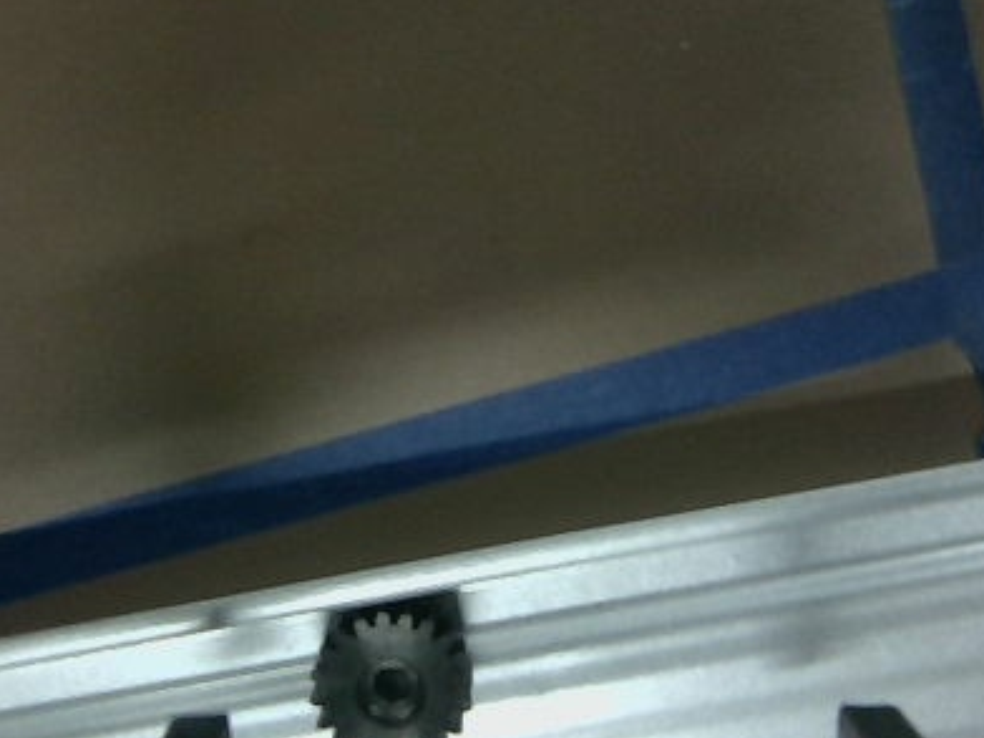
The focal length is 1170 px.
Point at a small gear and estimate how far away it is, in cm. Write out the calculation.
Position in the image: (391, 696)
Opposite edges: (313, 690), (469, 690)
Size in pixels = 469 - 313 = 156 px
Physical size ≈ 2.0 cm
Depth = focal length * physical size / size in pixels = 1170 * 2.0 / 156 = 15.0 cm
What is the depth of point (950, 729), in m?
0.17
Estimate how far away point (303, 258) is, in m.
0.16
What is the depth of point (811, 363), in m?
0.16
